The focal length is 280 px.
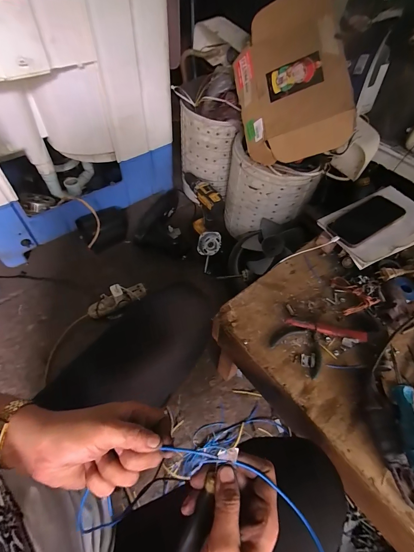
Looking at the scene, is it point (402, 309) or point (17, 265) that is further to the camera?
point (17, 265)

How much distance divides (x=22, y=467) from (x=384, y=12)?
48.69 inches

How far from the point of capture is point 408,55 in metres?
0.701

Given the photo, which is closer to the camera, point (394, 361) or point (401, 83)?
point (394, 361)

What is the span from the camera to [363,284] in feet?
1.764

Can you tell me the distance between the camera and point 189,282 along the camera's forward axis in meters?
0.930

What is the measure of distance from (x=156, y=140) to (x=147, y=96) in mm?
141

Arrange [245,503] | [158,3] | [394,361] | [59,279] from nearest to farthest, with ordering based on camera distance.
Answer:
[245,503] < [394,361] < [158,3] < [59,279]

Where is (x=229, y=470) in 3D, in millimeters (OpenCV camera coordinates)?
(20, 175, 253)

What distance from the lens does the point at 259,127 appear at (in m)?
0.687

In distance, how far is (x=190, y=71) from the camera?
0.942 m

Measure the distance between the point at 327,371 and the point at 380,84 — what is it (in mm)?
748

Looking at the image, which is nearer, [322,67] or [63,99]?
[322,67]

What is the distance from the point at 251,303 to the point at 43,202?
30.78 inches

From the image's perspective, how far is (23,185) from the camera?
3.445ft

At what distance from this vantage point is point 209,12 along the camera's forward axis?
87.2cm

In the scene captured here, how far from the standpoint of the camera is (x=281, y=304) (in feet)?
1.743

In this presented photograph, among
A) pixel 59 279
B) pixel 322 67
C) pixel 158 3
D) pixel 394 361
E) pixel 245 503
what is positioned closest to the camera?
pixel 245 503

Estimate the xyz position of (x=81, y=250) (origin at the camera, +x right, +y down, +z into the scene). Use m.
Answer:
(-0.440, -0.092, 0.980)

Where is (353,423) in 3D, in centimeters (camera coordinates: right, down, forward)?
(22.0, 22.1, 41.5)

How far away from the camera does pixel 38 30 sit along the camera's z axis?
1.890 ft

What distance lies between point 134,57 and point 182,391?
0.943 m

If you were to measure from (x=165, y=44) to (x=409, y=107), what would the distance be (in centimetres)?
67.9
